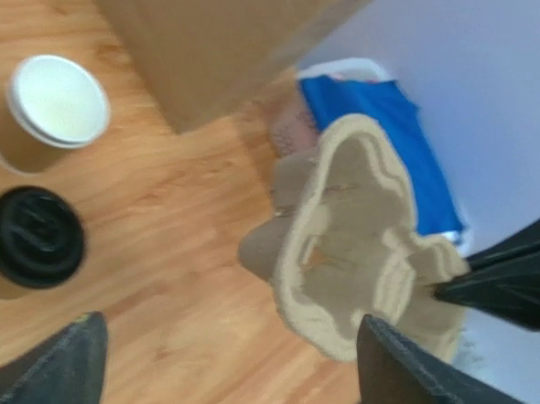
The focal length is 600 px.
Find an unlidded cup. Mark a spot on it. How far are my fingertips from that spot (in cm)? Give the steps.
Where the fingertips would meet: pixel (230, 330), depth ~ 14.9 cm
Unlidded cup: pixel (56, 99), depth ~ 53.4 cm
Ahead = object depth - fingertip depth = 53.4 - 14.9 = 38.5 cm
Right of the fingertips ~ -15.9 cm
Down from the fingertips ~ -15.9 cm
Straight-line distance = sqrt(ahead**2 + right**2 + down**2) = sqrt(38.5**2 + (-15.9)**2 + (-15.9)**2) = 44.6 cm
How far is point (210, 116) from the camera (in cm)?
75.7
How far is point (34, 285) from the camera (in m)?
0.473
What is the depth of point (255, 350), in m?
0.725
